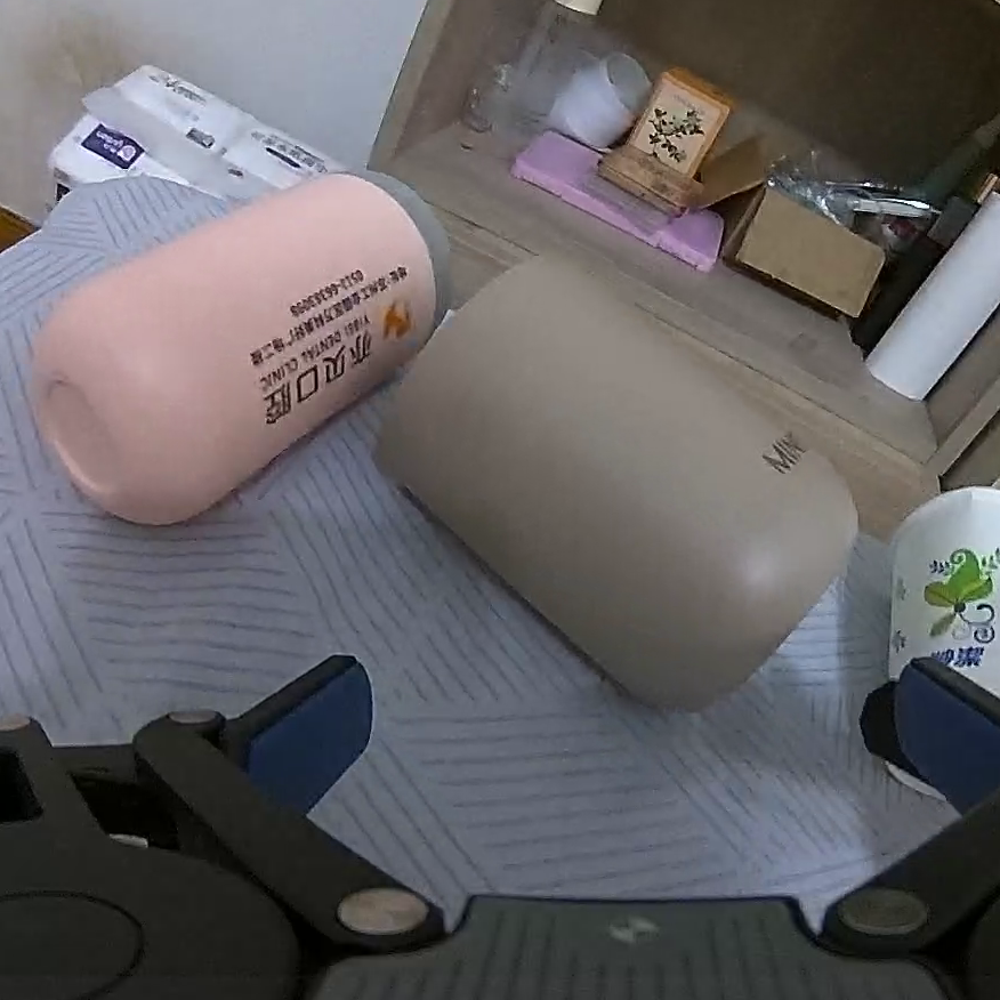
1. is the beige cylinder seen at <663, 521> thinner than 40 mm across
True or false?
false
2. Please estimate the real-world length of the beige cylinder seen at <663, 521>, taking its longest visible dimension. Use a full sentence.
Based on the photo, the length of the beige cylinder seen at <663, 521> is estimated at 106 mm.
